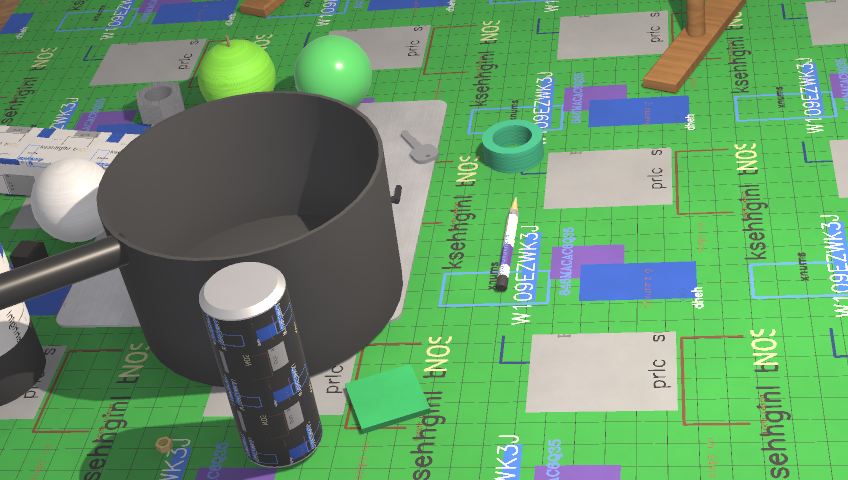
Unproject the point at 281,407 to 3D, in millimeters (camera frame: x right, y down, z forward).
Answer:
(-88, 104, 901)

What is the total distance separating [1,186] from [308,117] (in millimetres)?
310

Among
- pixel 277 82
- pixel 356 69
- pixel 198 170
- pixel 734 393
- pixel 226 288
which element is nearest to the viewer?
pixel 226 288

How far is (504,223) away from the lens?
1108 millimetres

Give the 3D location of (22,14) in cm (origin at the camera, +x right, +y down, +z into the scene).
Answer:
(-41.3, -23.2, 149.9)

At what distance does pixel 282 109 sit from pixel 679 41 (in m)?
0.38

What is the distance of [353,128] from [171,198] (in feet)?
0.50

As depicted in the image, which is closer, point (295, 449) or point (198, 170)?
point (295, 449)

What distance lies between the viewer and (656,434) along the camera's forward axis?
0.91m

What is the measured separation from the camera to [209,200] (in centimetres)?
111.9

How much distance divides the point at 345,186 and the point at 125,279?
19.2cm

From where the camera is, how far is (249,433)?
0.92 meters

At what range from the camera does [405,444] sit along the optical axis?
3.075 feet

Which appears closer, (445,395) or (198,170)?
(445,395)

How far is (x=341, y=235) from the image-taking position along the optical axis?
95.2 cm

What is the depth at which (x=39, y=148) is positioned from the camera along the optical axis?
1.21 m

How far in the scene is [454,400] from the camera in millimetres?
963

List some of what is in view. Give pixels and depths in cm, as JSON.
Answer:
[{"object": "ball", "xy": [68, 199], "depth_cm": 111.6}, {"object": "key", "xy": [420, 150], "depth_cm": 119.2}]
